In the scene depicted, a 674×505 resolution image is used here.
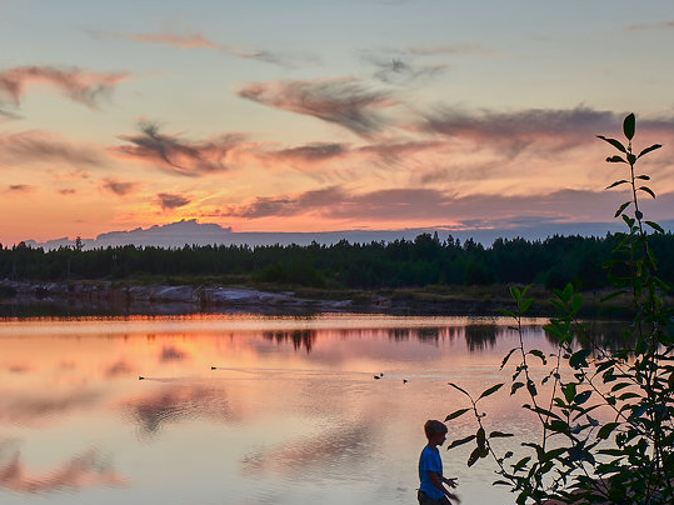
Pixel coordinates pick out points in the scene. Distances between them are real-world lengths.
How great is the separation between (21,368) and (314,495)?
38186 millimetres

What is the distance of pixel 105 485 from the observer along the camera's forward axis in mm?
31647

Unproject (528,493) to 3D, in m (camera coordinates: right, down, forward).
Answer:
(0.89, 1.15, 4.77)

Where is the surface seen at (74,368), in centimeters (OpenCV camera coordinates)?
(-1817, 809, 6398)

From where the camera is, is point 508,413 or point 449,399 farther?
point 449,399

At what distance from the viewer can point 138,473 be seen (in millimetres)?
33613

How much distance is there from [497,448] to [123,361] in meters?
40.8

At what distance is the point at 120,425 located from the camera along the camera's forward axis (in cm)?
4274

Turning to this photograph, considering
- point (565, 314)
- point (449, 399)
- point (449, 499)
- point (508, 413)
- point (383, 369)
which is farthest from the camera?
point (383, 369)

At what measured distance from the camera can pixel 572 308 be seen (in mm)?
4602

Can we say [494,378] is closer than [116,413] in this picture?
No

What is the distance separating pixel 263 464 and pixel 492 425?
1000 centimetres

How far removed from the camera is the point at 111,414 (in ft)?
149

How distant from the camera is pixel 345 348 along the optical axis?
81038mm

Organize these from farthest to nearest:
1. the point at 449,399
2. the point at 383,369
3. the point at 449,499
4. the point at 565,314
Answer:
1. the point at 383,369
2. the point at 449,399
3. the point at 449,499
4. the point at 565,314

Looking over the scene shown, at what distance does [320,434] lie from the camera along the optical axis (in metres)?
41.1

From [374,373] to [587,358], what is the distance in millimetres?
58600

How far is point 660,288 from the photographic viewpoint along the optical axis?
489 cm

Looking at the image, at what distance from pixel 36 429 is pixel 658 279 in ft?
132

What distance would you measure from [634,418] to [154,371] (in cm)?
6075

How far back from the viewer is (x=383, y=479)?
32.7 m

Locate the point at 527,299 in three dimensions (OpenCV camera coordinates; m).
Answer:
(0.98, 0.25, 5.25)

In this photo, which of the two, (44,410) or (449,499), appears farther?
(44,410)
